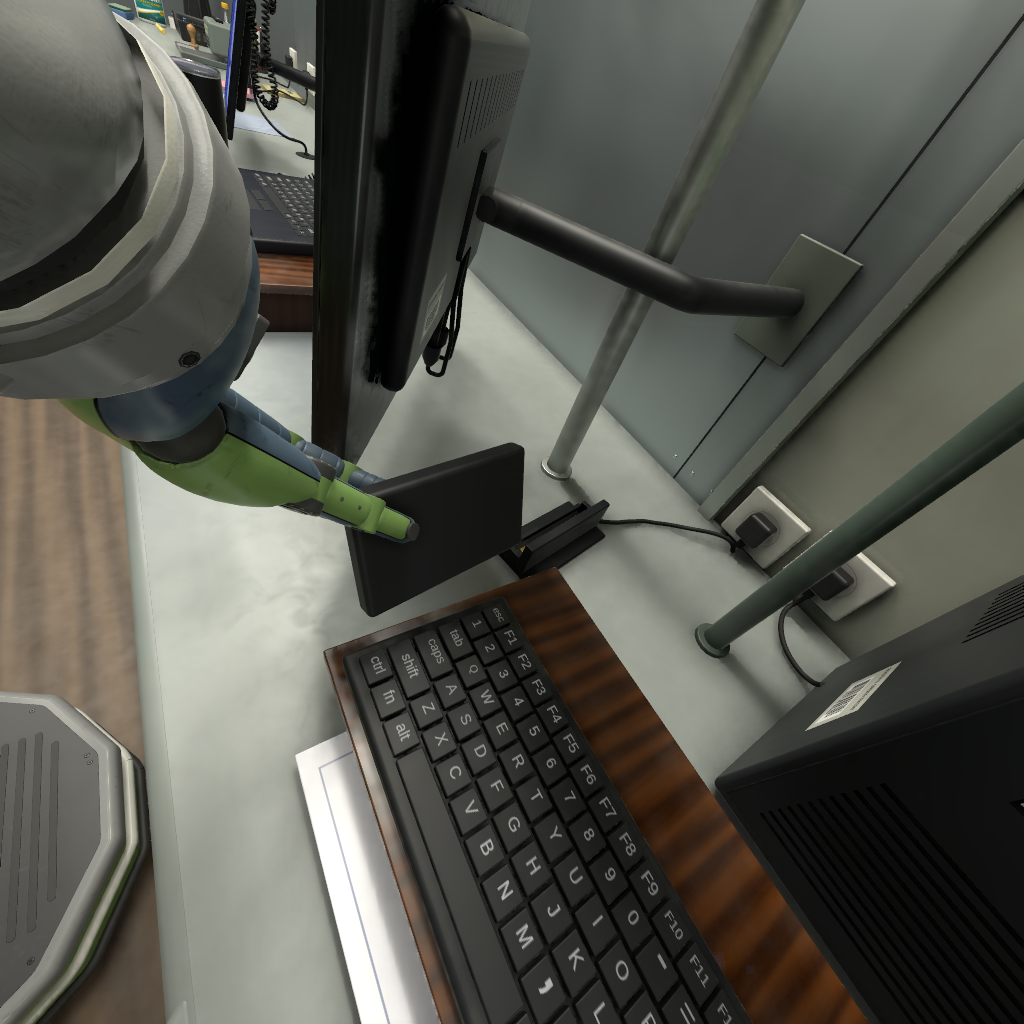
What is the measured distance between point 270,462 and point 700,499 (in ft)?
2.117

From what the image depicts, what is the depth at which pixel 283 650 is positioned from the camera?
1.199ft

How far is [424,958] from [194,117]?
0.325 meters

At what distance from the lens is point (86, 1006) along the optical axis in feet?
2.562

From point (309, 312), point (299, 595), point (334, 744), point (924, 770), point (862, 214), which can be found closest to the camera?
point (924, 770)

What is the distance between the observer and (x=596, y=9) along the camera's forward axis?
641 mm

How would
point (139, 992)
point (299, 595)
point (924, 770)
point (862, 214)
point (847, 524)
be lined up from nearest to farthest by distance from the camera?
1. point (924, 770)
2. point (847, 524)
3. point (299, 595)
4. point (862, 214)
5. point (139, 992)

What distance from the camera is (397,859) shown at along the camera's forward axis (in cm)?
24.0

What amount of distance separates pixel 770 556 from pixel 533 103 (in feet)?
2.884

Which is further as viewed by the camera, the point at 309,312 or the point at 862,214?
the point at 309,312

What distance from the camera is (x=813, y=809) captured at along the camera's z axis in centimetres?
30.9

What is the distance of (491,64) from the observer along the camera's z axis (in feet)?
0.943

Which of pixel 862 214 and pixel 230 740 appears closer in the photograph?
pixel 230 740

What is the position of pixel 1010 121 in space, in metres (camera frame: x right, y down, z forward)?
(0.412, -0.323, 0.357)

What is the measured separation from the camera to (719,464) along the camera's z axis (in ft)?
2.075

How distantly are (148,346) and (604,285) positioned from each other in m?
0.786

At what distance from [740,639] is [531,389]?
0.506 meters

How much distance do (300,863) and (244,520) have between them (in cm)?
30.0

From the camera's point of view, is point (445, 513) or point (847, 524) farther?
point (847, 524)

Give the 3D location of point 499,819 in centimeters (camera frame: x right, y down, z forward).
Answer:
(-0.7, 17.7, 24.8)

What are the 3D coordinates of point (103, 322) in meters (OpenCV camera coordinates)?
(-0.061, -0.028, 0.064)

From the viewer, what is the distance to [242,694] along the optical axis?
13.23 inches

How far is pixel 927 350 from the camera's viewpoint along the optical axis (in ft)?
1.403
